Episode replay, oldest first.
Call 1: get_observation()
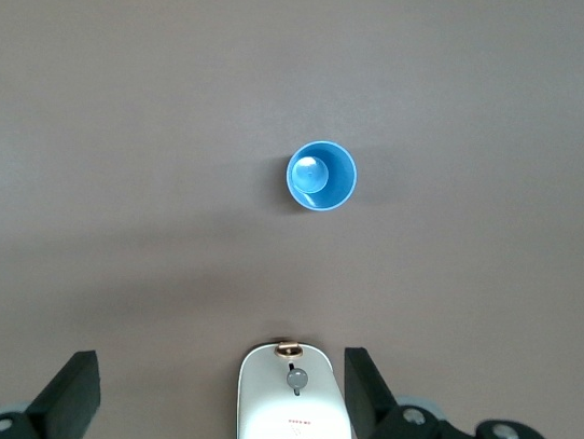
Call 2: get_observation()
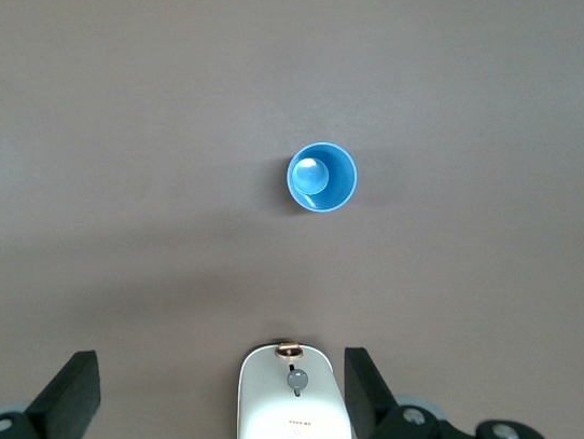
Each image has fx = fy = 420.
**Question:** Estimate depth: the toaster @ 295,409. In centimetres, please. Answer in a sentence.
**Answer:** The toaster @ 295,409 sits 46.7 cm from the camera.

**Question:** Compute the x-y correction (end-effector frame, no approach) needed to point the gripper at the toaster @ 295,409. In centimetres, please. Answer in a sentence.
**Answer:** Aiming the tool tip at the toaster @ 295,409 without moving forward requires 6.6 cm right and 20.5 cm down.

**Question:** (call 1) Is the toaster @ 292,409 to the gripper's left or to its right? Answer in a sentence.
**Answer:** To bring the tool in line with the toaster @ 292,409, nudge it right.

